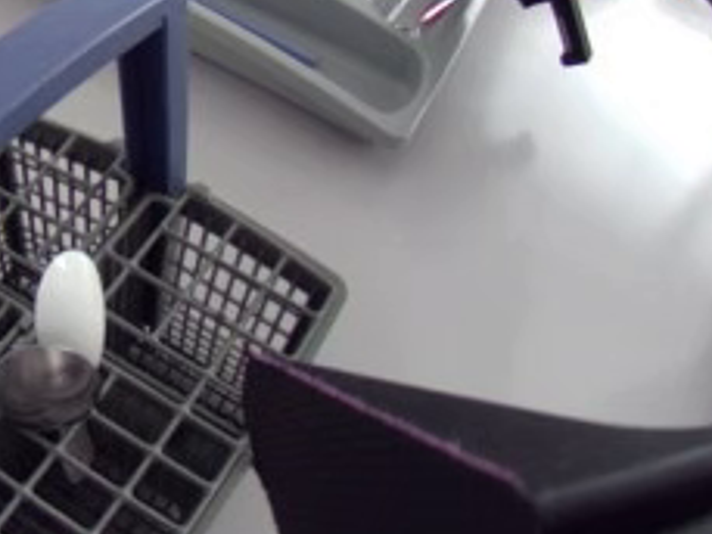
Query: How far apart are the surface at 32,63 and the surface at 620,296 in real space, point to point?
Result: 390 millimeters.
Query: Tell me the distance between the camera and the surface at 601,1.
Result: 625 millimeters.
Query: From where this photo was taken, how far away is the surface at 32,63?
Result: 116 millimeters.
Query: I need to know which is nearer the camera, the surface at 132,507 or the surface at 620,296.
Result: The surface at 132,507.
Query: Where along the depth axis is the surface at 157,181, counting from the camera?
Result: 216 millimeters.
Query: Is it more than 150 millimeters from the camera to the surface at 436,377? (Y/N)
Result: Y.
